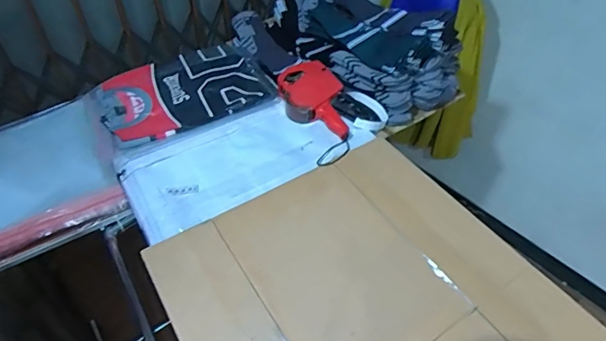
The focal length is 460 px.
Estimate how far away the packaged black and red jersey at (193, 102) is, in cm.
107.6
